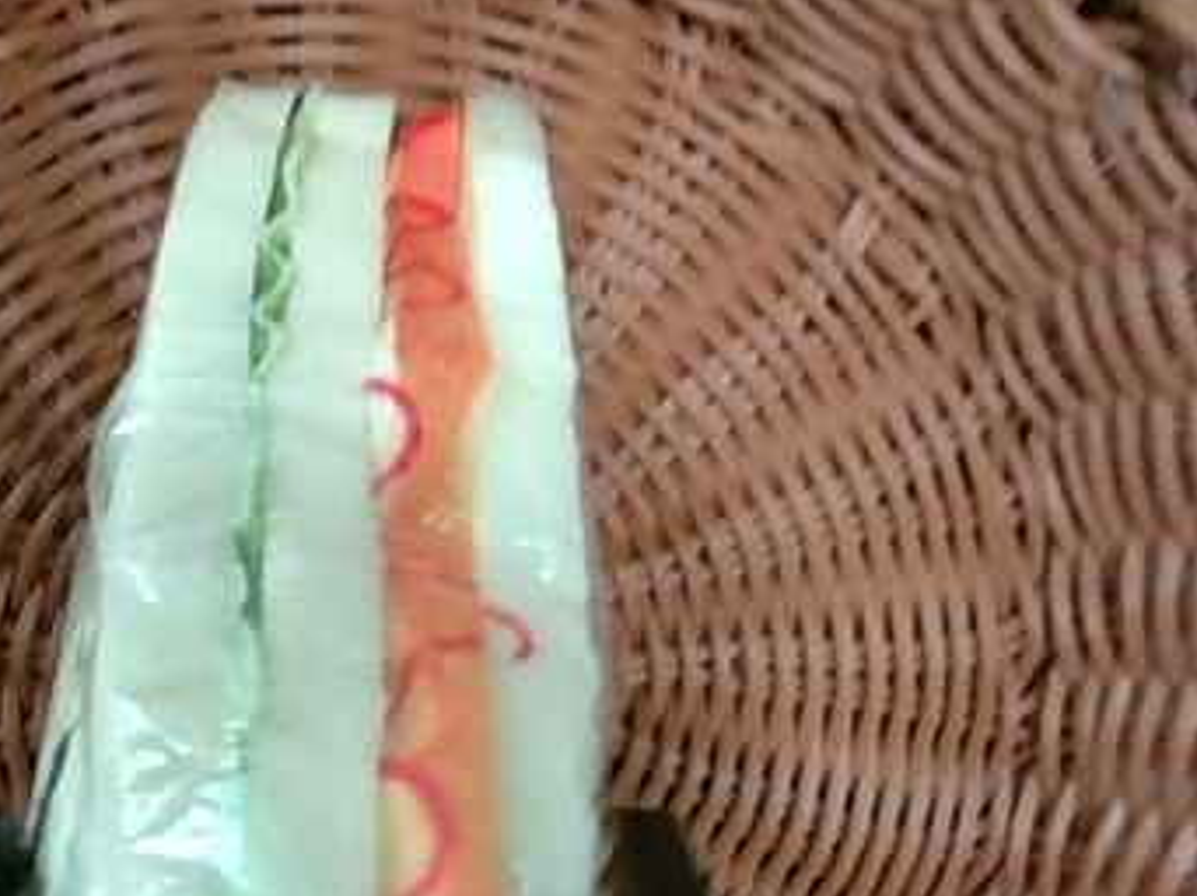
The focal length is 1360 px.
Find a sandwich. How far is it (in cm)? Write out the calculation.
Position in the image: (330, 621)
Edge pixels: (61, 665), (607, 665)
Span in the image = 607 − 61 = 546 px
True span ≈ 5.9 cm
Distance = focal length × true span ÷ span in the image = 1360 × 5.9 ÷ 546 = 14.7 cm
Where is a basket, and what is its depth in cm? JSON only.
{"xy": [978, 372], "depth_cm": 20.9}
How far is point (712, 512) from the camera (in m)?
0.21
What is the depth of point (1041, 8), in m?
0.17
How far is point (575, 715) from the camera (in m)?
0.14
